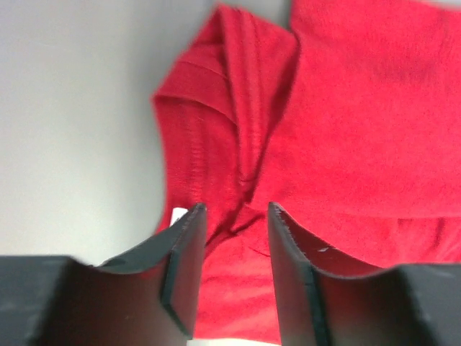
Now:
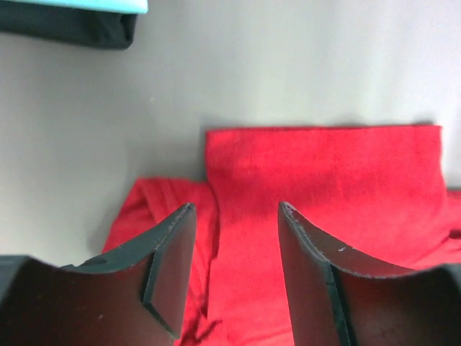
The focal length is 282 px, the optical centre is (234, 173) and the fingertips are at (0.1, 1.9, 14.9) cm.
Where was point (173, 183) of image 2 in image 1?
[256, 20]
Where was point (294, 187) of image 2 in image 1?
[386, 63]
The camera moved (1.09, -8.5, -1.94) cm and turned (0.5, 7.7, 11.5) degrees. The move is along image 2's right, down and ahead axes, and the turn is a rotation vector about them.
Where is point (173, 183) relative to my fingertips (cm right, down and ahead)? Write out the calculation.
Same point in image 1: (256, 20)
Lens distortion: small
Without the rotation = (256, 20) rotated by (-0.5, -7.7, -11.5) degrees = (188, 25)
Parallax in y = 25 − 183 = -158 px
Pixels from centre = 25 − 173 = -148 px
Depth = (focal length × move down − pixels from centre × move ahead) / parallax = (282 × (-8.5) − (-148) × (-1.94)) / (-158) = (-2397 − 287.12) / (-158) = -2684.12 / (-158) = 17.0 cm
Right of the camera = (x − centre x) × depth / focal length = (173 − 234) × 17.0 / 282 = -3.7 cm
Down from the camera = (y − centre y) × depth / focal length = (183 − 173) × 17.0 / 282 = 0.6 cm
From the fingertips = (right, down, depth) − fingertips = (-3.7, 0.6, 17.0) − (0.1, 1.9, 14.9) = (-3.8, -1.3, 2.1) cm
Between the fingers? no
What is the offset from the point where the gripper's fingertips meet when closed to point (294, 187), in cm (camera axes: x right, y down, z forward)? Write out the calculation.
Same point in image 1: (386, 63)
Lens distortion: small
Without the rotation = (386, 63) rotated by (-0.5, -7.7, -11.5) degrees = (317, 49)
Parallax in y = 49 − 187 = -138 px
Pixels from centre = 49 − 173 = -124 px
Depth = (focal length × move down − pixels from centre × move ahead) / parallax = (282 × (-8.5) − (-124) × (-1.94)) / (-138) = (-2397 − 240.56) / (-138) = -2637.56 / (-138) = 19.1 cm
Right of the camera = (x − centre x) × depth / focal length = (294 − 234) × 19.1 / 282 = 4.1 cm
Down from the camera = (y − centre y) × depth / focal length = (187 − 173) × 19.1 / 282 = 0.9 cm
From the fingertips = (right, down, depth) − fingertips = (4.1, 0.9, 19.1) − (0.1, 1.9, 14.9) = (4.0, -1.0, 4.2) cm
Between the fingers? no
